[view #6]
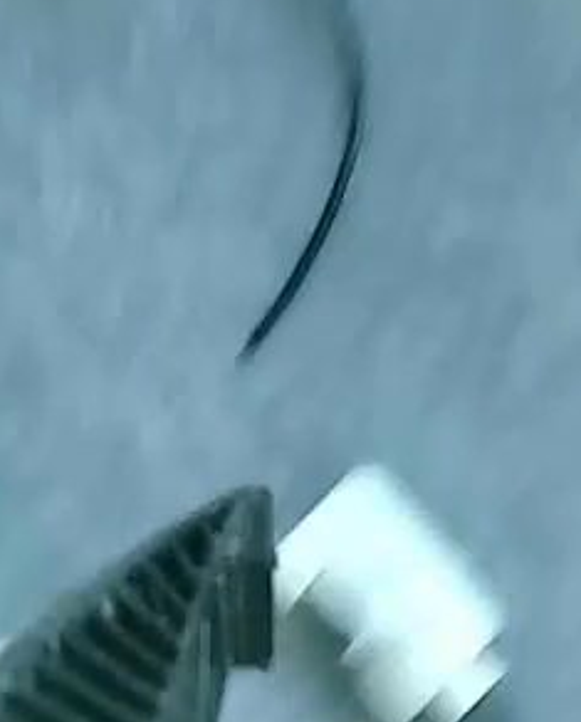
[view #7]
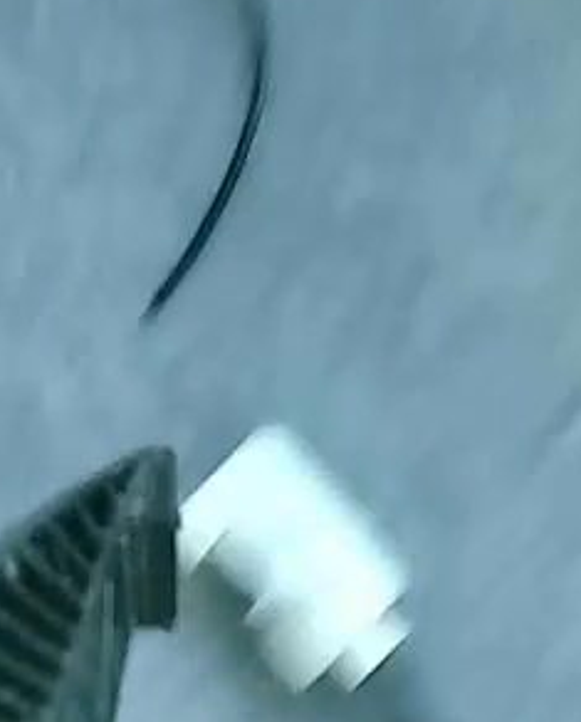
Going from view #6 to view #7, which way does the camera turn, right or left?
right

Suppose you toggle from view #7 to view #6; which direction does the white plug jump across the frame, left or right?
right

